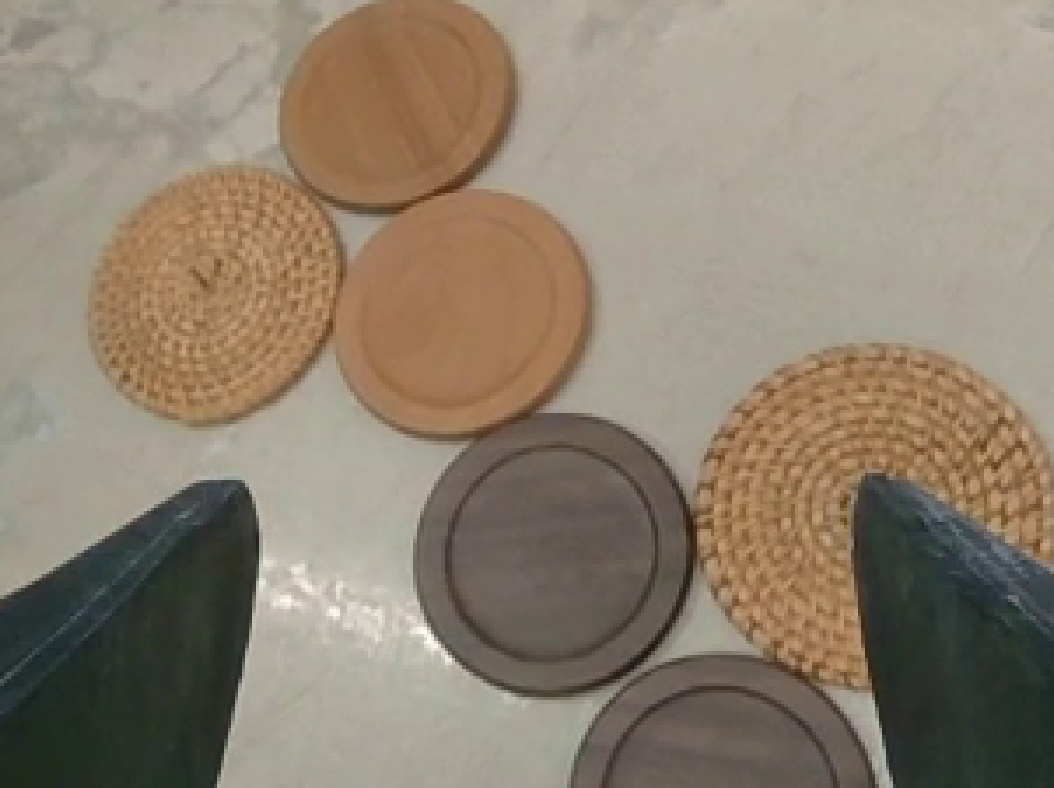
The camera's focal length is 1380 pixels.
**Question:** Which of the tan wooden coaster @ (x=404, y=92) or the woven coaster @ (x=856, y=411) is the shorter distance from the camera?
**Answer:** The woven coaster.

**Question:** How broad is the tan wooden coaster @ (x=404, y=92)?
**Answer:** 9.1 centimetres.

